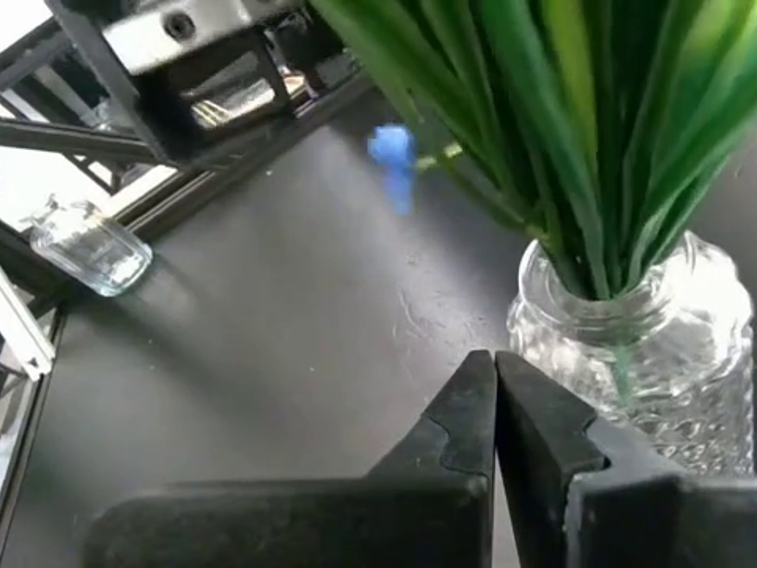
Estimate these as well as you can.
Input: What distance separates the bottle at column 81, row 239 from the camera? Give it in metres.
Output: 0.450 m
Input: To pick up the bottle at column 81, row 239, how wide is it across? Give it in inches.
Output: 2.4 in
